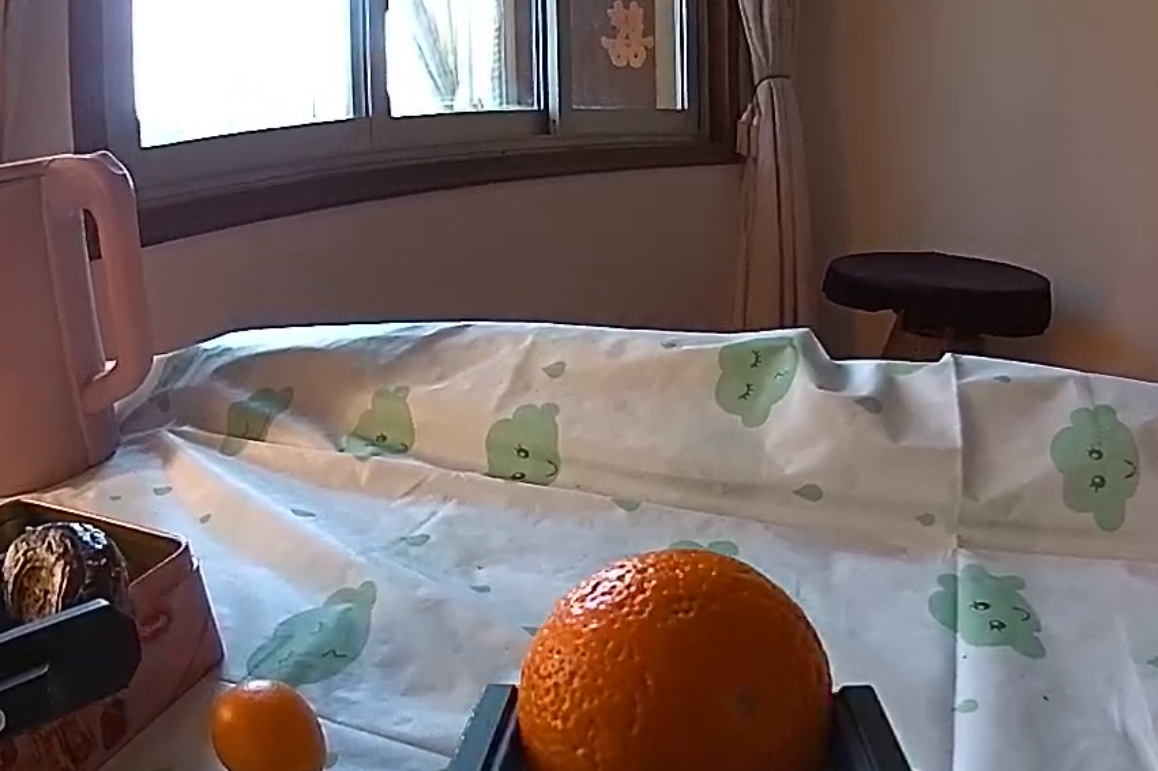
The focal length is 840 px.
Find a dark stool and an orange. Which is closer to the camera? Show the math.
Dark stool: at (946, 303), depth ≈ 189.1 cm
Orange: at (673, 684), depth ≈ 10.0 cm
Comparison: 10.0 < 189.1
Closer: orange
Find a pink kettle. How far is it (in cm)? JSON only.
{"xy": [37, 358], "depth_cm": 42.2}
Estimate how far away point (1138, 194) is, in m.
1.964
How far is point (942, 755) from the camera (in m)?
0.233
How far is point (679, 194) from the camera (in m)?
2.147
